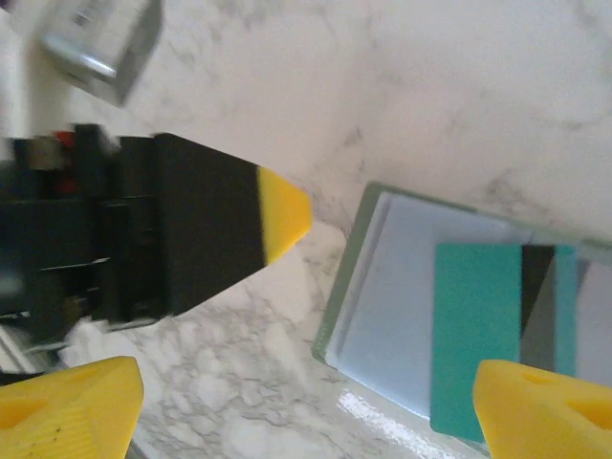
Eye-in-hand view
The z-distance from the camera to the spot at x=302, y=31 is 25.3 centimeters.
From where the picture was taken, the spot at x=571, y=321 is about 14.7 centimeters away.
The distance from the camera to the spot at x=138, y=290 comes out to 12.4 centimeters.
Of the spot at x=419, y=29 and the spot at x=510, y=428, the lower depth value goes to the spot at x=510, y=428.
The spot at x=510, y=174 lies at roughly 17.3 centimeters from the camera.
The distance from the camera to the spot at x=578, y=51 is 16.3 centimeters.
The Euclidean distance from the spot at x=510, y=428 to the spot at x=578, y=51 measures 16.6 centimeters.
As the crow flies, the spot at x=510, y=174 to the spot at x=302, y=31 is 16.7 centimeters.
